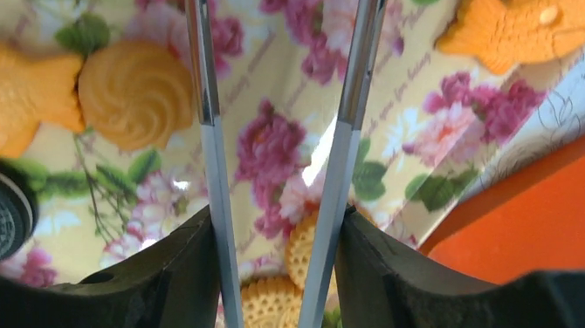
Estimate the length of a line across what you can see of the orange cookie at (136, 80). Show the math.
Real span: about 3.9 cm
Opposite edges: (136, 41), (136, 149)
Span in the image = 149 - 41 = 108 px
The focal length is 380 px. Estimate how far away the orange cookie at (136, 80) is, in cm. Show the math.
Depth = focal length * real span / span in the image = 380 * 3.9 / 108 = 13.7 cm
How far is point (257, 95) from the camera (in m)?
0.152
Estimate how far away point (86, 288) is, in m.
0.064
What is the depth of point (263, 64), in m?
0.148
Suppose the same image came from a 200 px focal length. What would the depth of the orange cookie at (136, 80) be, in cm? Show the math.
Depth = focal length * real span / span in the image = 200 * 3.9 / 108 = 7.2 cm
